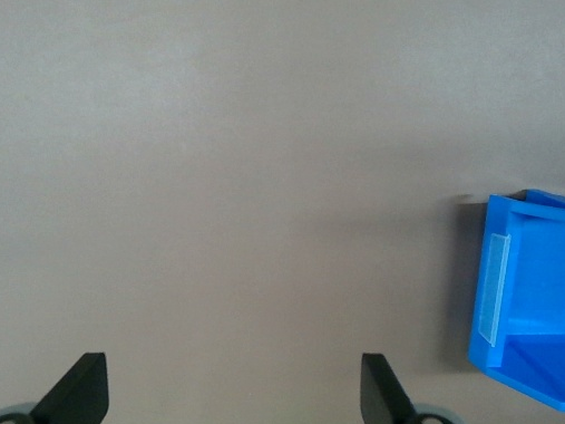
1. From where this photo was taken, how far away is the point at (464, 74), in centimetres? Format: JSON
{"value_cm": 56.3}
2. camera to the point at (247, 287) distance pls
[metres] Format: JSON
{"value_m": 0.623}
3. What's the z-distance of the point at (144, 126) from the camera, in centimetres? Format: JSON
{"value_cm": 56.7}
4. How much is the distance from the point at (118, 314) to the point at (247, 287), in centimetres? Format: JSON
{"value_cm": 19.8}
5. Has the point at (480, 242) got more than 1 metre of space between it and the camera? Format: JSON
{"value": false}
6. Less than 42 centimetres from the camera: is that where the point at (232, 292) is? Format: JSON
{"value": false}
